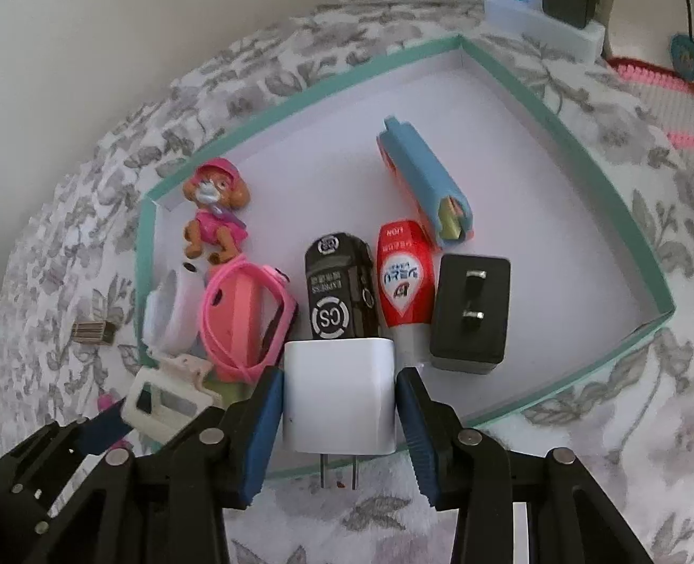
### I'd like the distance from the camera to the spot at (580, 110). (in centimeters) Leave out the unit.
16.6

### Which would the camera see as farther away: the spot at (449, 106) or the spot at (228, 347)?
spot at (449, 106)

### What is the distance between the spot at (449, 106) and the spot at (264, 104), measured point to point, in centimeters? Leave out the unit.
17.0

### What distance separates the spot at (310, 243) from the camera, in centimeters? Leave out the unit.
19.6

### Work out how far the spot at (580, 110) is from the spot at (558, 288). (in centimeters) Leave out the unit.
14.3

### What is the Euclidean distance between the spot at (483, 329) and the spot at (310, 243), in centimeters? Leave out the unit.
12.2

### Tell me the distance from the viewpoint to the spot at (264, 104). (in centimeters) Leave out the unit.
26.8

